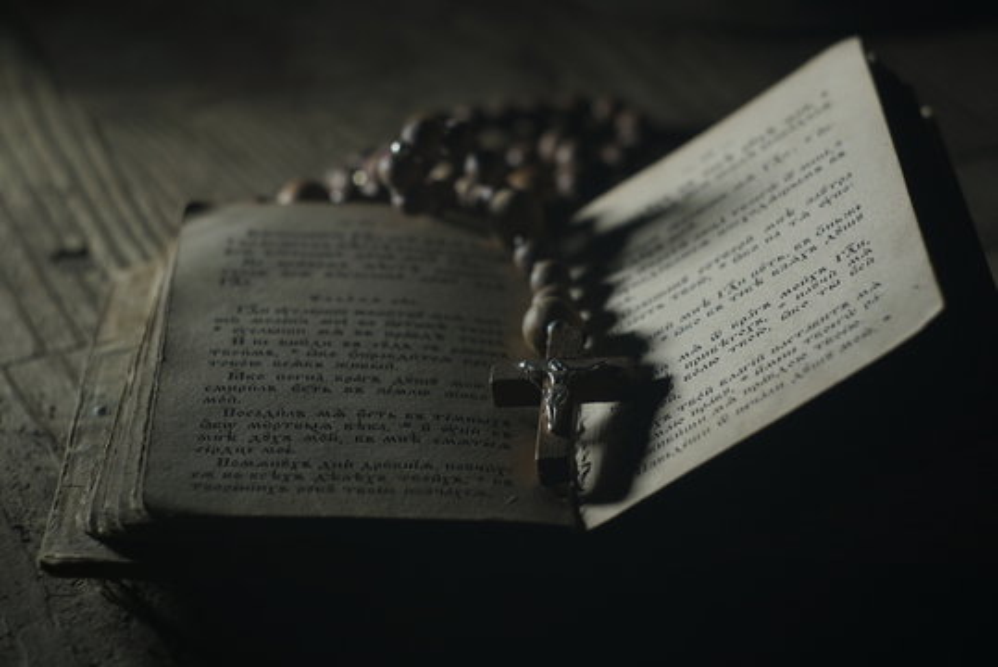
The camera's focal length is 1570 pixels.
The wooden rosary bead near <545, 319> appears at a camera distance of 17 in.
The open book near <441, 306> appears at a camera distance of 17 in.
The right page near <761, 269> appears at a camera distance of 16 in.
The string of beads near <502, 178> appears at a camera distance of 19 in.
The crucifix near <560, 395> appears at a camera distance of 15 in.
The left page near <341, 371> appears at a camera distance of 16 in.
